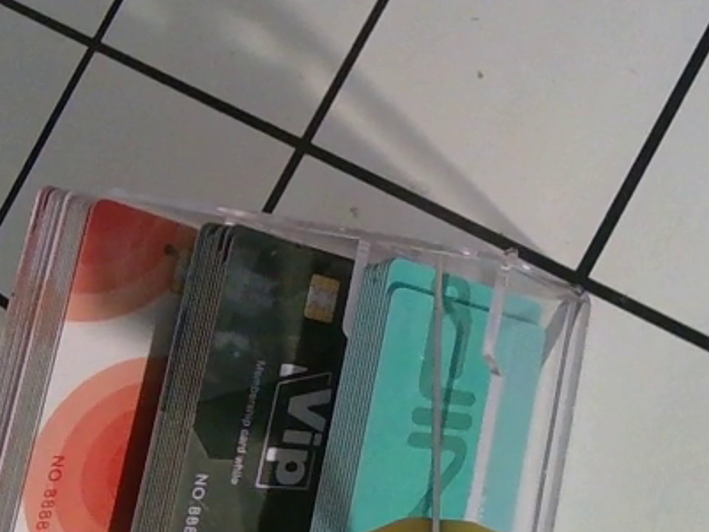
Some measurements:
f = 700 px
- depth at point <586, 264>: 19.6 cm
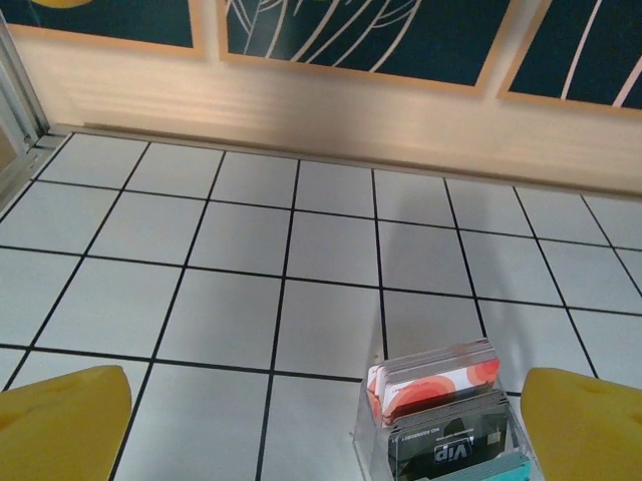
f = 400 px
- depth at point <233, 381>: 32.4 cm
